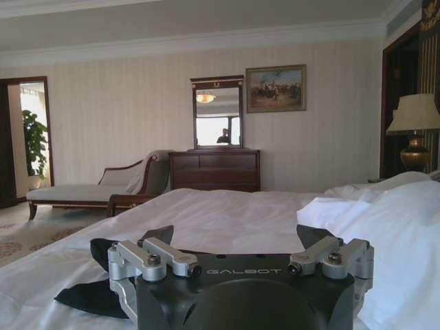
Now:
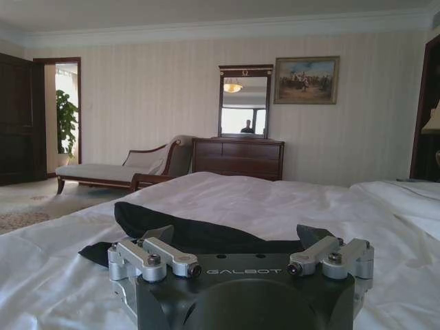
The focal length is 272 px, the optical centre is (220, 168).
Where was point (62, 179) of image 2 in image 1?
[33, 203]
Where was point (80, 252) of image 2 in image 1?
[55, 298]
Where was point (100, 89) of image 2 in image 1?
[70, 107]
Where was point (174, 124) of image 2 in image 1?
[149, 138]
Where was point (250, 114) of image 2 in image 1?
[225, 123]
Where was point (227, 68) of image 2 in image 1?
[199, 80]
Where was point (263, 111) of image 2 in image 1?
[237, 119]
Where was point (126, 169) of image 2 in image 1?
[103, 188]
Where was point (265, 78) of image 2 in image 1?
[237, 89]
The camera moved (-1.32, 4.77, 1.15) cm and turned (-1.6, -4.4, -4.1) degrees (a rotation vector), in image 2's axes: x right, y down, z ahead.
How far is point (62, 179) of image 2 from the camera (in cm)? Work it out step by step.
Match in image 1: (33, 203)
Lens distortion: small
Corrected for the turn = (33, 203) rotated by (1.6, 4.4, 4.1) degrees = (61, 182)
Shift in y = 182 - 179 = 3 px, too small to triangulate
Estimated depth ≈ 376.0 cm
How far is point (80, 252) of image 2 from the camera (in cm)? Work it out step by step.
Match in image 1: (55, 298)
Lens distortion: small
Corrected for the turn = (55, 298) rotated by (1.6, 4.4, 4.1) degrees = (76, 273)
Shift in y = 273 - 252 = 21 px
Pixels from centre = 273 - 168 = 105 px
Depth = (focal length × move down - pixels from centre × move ahead) / shift = (272 × 4.77 - 105 × 1.15) / 21 = (1297.44 - 120.75) / 21 = 1176.69 / 21 = 56.0 cm
